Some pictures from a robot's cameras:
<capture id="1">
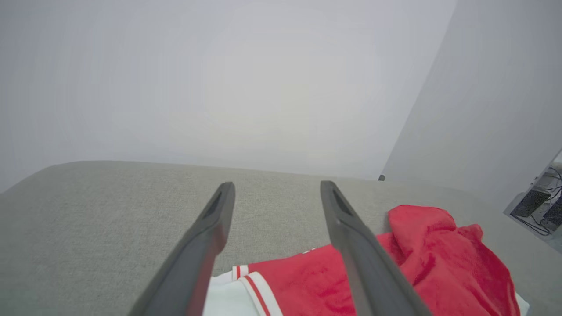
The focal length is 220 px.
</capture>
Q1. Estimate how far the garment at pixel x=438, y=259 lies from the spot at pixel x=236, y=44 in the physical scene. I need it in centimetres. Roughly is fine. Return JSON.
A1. {"value_cm": 57}

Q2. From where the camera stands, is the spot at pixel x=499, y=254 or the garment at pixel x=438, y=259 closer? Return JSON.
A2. {"value": "garment at pixel x=438, y=259"}

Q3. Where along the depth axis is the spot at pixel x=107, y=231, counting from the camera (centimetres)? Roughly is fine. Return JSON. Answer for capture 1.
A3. {"value_cm": 26}

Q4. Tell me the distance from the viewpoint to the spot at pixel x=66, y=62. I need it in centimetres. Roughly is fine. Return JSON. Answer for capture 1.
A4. {"value_cm": 48}

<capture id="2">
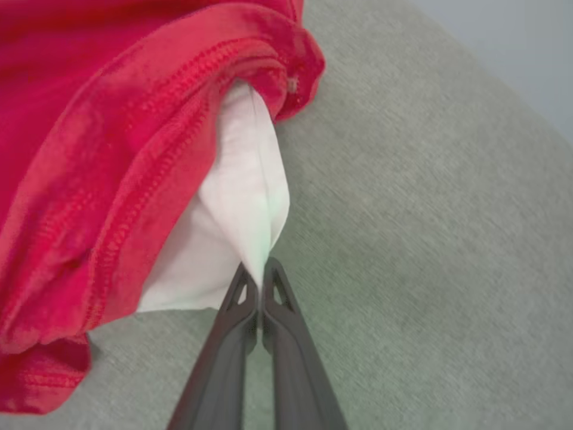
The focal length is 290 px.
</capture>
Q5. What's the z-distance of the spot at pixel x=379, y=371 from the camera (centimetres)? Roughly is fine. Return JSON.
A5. {"value_cm": 18}

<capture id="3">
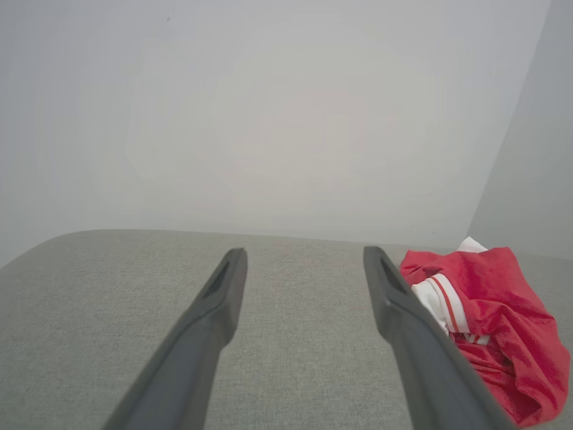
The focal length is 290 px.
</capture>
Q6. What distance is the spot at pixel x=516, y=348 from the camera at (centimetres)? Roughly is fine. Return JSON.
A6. {"value_cm": 24}

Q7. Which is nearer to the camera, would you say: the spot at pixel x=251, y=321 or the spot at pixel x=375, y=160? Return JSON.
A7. {"value": "spot at pixel x=251, y=321"}

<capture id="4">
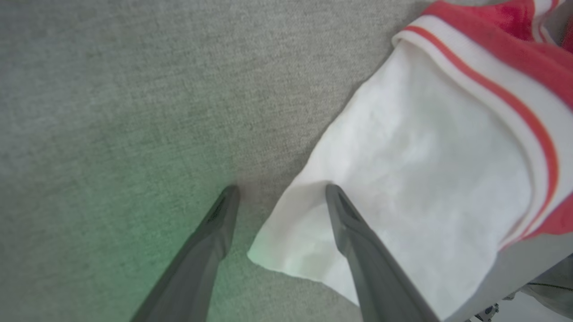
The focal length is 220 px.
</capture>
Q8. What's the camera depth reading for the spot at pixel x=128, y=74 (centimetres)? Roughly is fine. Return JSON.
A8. {"value_cm": 10}

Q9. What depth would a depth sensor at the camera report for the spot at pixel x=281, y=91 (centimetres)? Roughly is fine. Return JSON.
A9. {"value_cm": 11}

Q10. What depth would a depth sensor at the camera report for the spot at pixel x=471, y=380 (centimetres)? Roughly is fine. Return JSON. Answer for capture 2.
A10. {"value_cm": 20}

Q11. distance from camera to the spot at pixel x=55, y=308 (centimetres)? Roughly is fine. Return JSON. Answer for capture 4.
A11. {"value_cm": 10}

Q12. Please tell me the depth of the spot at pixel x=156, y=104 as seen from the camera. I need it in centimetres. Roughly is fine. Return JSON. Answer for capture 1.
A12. {"value_cm": 57}

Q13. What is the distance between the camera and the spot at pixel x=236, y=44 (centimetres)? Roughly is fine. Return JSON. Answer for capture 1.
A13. {"value_cm": 53}

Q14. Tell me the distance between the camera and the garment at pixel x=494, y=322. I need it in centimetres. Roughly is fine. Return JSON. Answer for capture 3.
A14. {"value_cm": 26}

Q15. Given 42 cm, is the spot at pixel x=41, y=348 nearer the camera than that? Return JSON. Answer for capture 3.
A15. {"value": true}

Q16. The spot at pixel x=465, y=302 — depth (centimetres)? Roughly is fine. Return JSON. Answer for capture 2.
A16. {"value_cm": 21}

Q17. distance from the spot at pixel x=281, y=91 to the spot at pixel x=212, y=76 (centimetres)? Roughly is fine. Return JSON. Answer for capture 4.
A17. {"value_cm": 3}

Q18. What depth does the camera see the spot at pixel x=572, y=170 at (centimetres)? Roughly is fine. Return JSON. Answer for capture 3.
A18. {"value_cm": 76}

